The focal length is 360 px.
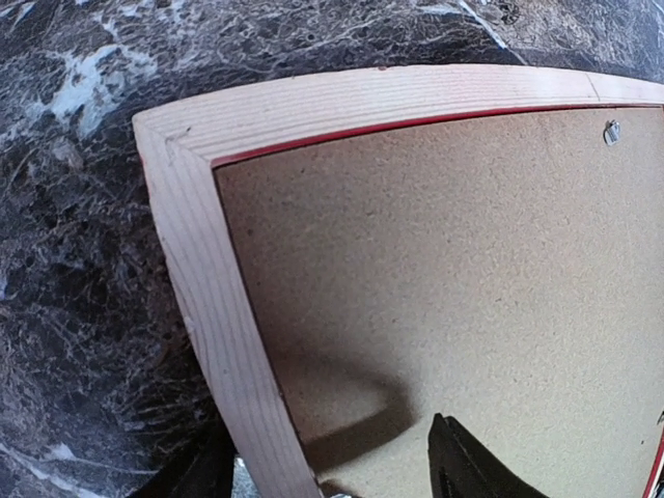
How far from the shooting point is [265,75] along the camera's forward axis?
0.09m

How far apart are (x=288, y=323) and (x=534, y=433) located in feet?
0.40

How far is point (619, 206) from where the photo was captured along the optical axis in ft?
0.44

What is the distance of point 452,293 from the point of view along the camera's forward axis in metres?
0.10

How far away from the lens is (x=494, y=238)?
0.354 ft

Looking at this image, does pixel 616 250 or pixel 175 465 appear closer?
pixel 175 465

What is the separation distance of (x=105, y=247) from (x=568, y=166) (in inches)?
6.55

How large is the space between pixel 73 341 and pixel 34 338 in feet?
0.04

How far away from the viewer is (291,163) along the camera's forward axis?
0.291ft

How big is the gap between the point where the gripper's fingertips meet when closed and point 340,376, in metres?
0.02

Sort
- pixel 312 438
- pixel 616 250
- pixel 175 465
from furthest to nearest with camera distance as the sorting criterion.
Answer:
pixel 616 250, pixel 312 438, pixel 175 465

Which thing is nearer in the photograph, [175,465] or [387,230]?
[175,465]

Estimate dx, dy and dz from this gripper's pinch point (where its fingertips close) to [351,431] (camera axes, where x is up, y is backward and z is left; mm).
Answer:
(1, -3, -6)

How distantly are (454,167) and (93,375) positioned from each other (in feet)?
0.41

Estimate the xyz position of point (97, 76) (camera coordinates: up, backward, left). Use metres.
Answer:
(0.050, -0.079, 0.065)

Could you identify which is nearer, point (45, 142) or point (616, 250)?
point (45, 142)

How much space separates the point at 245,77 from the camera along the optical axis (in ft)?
0.30

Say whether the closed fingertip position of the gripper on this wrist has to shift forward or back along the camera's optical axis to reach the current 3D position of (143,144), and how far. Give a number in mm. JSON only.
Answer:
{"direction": "back", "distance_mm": 23}

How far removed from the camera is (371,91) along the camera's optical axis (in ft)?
0.28

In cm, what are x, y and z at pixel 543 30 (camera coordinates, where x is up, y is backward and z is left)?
(11.1, -13.2, -11.1)

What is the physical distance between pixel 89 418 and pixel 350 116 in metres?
0.11

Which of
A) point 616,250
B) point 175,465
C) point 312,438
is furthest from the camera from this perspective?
point 616,250

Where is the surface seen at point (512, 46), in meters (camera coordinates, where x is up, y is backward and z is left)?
(0.090, -0.124, -0.084)

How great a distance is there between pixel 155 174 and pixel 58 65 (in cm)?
5.6

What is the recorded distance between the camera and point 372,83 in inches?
3.38

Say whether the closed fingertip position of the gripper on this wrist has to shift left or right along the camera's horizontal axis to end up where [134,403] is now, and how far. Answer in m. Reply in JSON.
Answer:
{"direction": "left", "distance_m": 0.057}

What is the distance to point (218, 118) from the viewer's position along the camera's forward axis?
74 millimetres
